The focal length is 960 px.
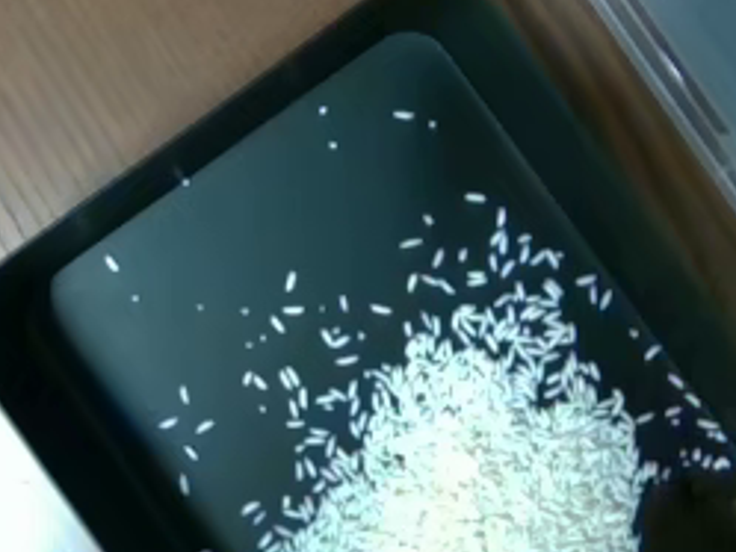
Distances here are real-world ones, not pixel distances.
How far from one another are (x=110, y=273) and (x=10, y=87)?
0.073 m

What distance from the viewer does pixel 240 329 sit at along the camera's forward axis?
322mm

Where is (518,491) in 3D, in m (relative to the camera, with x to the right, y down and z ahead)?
(0.047, 0.069, 0.334)

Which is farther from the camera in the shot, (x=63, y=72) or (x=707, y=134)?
(x=707, y=134)

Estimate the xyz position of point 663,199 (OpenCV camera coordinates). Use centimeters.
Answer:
(9.5, -2.6, 33.6)

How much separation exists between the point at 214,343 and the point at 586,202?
0.432ft

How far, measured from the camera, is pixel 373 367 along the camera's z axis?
328mm

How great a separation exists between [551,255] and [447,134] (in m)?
0.052

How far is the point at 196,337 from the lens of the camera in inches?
12.64

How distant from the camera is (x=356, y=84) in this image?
1.050 ft

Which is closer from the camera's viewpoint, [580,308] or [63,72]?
[63,72]

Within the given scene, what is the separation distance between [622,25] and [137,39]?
0.161 m

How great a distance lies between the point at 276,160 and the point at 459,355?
88 mm

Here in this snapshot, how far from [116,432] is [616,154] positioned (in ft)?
0.626

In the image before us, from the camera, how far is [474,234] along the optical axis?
1.078 ft

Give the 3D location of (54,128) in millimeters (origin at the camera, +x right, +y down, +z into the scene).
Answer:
(-107, -50, 313)

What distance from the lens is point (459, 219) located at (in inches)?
12.90

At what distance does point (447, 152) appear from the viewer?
325 millimetres

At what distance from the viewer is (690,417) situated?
342mm

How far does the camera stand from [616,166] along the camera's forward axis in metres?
0.334
